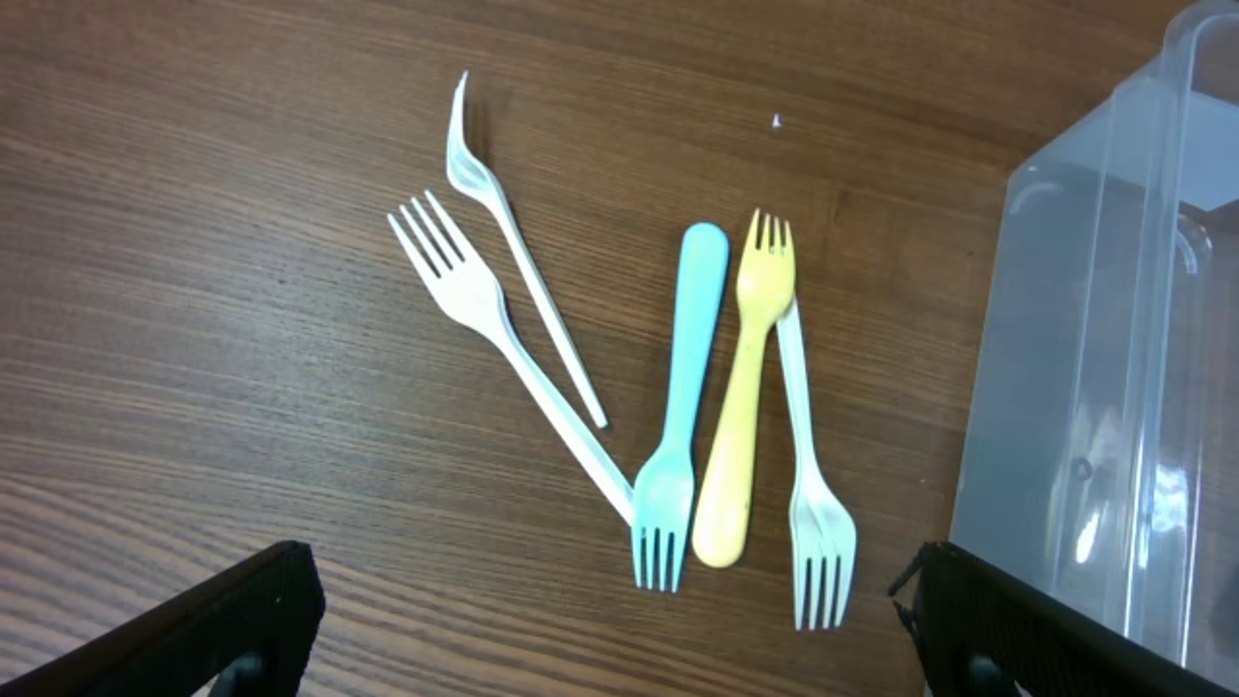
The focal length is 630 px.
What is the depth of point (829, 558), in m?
0.260
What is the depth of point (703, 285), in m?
0.281
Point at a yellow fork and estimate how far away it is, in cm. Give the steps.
Location: (767, 262)
Endpoints: (715, 567), (777, 220)
Apparent span = √((777 - 715)² + (567 - 220)²) = 352 px
Physical span ≈ 15.9 cm
Depth = focal length × physical span / apparent span = 630 × 15.9 / 352 = 28.5 cm
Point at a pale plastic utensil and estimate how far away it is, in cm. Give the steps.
Location: (664, 481)
Endpoints: (650, 587), (704, 223)
Apparent span = √((704 - 650)² + (587 - 223)²) = 368 px
Physical span ≈ 15.9 cm
Depth = focal length × physical span / apparent span = 630 × 15.9 / 368 = 27.2 cm
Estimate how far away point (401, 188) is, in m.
0.281
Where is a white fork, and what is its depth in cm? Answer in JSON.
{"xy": [823, 529], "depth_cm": 26.2}
